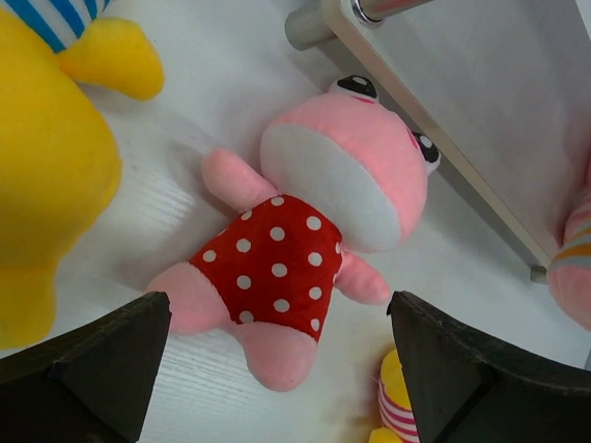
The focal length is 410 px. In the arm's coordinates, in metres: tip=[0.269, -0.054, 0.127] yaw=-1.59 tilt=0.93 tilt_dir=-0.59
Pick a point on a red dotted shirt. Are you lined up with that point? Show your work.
Red dotted shirt: at (273, 265)
Spot straight below the gripper: (187, 264)
Offset right in the image ≈ 0.035 m
Offset up in the image ≈ 0.001 m
Image right, in the arm's axes = (cos(yaw), sin(yaw)) = (cos(-1.59), sin(-1.59)) = (-0.019, -1.000)
Image up, in the arm's axes = (-sin(yaw), cos(yaw)) = (1.000, -0.019)
Move = offset right × image right + offset up × image up = 0.035 × (-0.019, -1.000) + 0.001 × (1.000, -0.019) = (0.000, -0.035) m
New position = tip + move = (0.269, -0.054) + (0.000, -0.035) = (0.269, -0.089) m
Length of the move = √(0.000² + (-0.035)²) = 0.035 m
Lined up (within 0.02 m)? 0.035 ≥ 0.02, so no
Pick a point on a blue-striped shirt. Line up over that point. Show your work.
Blue-striped shirt: at (58, 21)
Spot straight below the gripper: (187, 264)
Offset right in the image ≈ -0.059 m
Offset up in the image ≈ 0.098 m
Image right, in the arm's axes = (cos(yaw), sin(yaw)) = (cos(-1.59), sin(-1.59)) = (-0.019, -1.000)
Image up, in the arm's axes = (-sin(yaw), cos(yaw)) = (1.000, -0.019)
Move = offset right × image right + offset up × image up = -0.059 × (-0.019, -1.000) + 0.098 × (1.000, -0.019) = (0.099, 0.057) m
New position = tip + move = (0.269, -0.054) + (0.099, 0.057) = (0.368, 0.003) m
Length of the move = √(0.099² + 0.057²) = 0.114 m
Lined up before the move (within 0.02 m)? 0.114 ≥ 0.02, so no
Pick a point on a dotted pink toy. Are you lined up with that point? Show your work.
Dotted pink toy: at (339, 191)
Spot straight below the gripper: (187, 264)
Offset right in the image ≈ 0.063 m
Offset up in the image ≈ 0.039 m
Image right, in the arm's axes = (cos(yaw), sin(yaw)) = (cos(-1.59), sin(-1.59)) = (-0.019, -1.000)
Image up, in the arm's axes = (-sin(yaw), cos(yaw)) = (1.000, -0.019)
Move = offset right × image right + offset up × image up = 0.063 × (-0.019, -1.000) + 0.039 × (1.000, -0.019) = (0.038, -0.064) m
New position = tip + move = (0.269, -0.054) + (0.038, -0.064) = (0.307, -0.118) m
Length of the move = √(0.038² + (-0.064)²) = 0.074 m
Lined up (within 0.02 m)? 0.074 ≥ 0.02, so no
